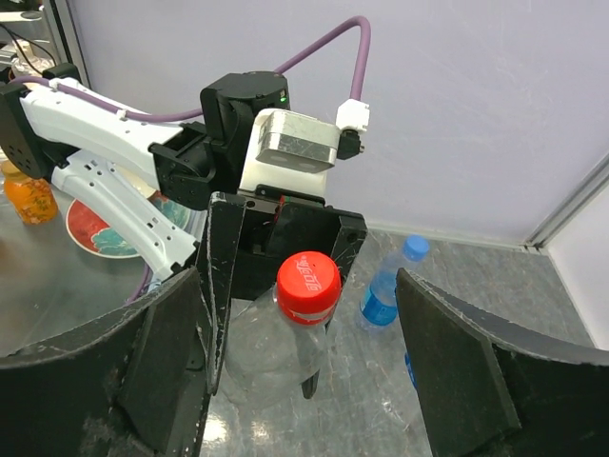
Question: Suppose the picture is mirrored left-to-right. Is the bottle located at (276,345) then to the right or left of the blue cap located at (415,248)?
Answer: Right

Question: Which side of the red cap located at (307,276) is the inner side, facing the blue cap located at (415,248), in the image, right or left?
Answer: Right

